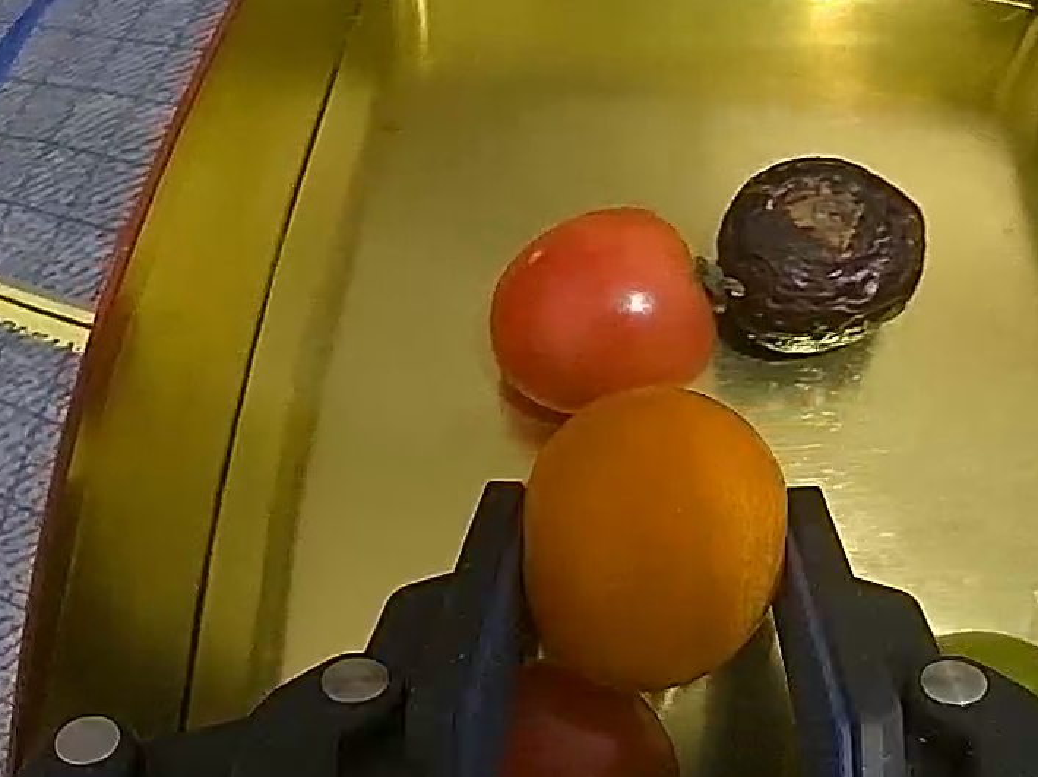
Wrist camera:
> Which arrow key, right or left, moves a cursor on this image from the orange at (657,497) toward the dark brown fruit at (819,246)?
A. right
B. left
A.
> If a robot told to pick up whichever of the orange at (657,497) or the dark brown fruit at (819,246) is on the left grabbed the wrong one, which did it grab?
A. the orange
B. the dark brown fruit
B.
